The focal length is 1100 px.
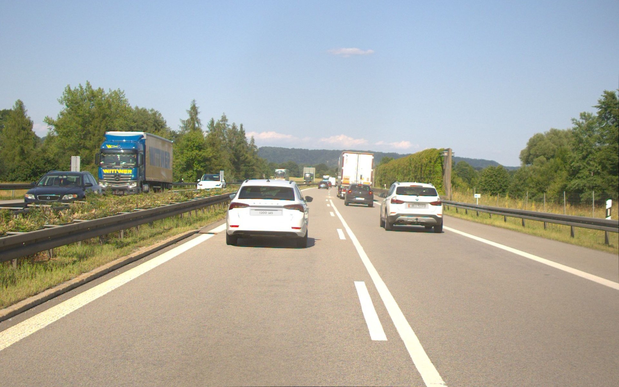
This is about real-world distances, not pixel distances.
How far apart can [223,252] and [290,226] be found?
1.39m

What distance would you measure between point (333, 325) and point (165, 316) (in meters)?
1.82

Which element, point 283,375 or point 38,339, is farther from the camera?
point 38,339

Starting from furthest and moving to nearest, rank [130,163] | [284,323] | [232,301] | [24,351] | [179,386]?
[130,163] > [232,301] > [284,323] > [24,351] > [179,386]

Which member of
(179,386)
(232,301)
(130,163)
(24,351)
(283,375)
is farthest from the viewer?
(130,163)

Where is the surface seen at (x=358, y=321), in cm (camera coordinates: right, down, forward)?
(55, 140, 1177)

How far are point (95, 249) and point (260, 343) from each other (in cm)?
840

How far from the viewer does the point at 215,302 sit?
43.5ft

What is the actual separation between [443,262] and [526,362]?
11246mm

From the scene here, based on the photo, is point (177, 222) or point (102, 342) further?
point (177, 222)

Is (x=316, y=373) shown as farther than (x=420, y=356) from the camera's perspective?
No

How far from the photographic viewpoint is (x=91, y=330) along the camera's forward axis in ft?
35.0

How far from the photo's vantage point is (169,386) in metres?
7.85

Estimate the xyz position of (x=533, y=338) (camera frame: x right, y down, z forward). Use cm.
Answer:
(218, 142, 1065)

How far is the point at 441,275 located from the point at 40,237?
21.5ft

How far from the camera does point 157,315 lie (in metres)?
11.8

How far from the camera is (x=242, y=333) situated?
1059cm

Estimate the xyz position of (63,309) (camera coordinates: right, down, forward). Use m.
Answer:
(-2.69, 1.31, 12.15)

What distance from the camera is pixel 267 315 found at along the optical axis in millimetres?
12021

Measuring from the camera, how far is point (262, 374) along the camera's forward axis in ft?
27.8

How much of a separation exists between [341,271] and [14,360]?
9.43m

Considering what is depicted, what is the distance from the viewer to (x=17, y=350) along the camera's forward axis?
9364 millimetres

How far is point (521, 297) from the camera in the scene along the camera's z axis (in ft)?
47.5
